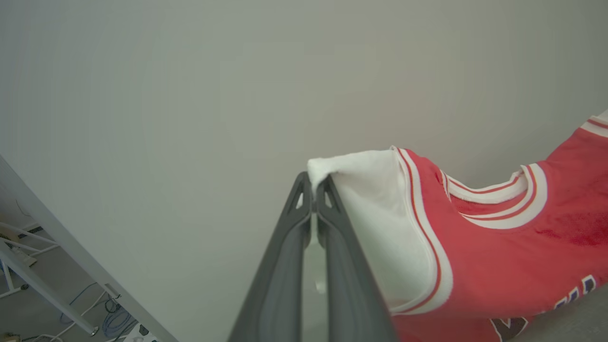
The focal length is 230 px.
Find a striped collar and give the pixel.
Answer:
(513, 199)

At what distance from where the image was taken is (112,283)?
1.102 ft

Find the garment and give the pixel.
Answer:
(498, 256)

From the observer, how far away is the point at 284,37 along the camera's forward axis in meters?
0.300

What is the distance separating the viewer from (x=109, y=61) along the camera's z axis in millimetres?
273

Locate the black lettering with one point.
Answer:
(511, 327)
